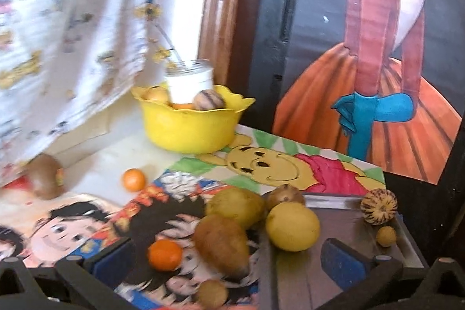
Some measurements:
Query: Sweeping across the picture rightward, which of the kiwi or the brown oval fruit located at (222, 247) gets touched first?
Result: the kiwi
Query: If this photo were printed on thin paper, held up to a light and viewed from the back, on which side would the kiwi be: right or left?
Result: right
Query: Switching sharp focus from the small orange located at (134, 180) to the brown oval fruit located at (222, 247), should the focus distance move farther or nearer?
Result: nearer
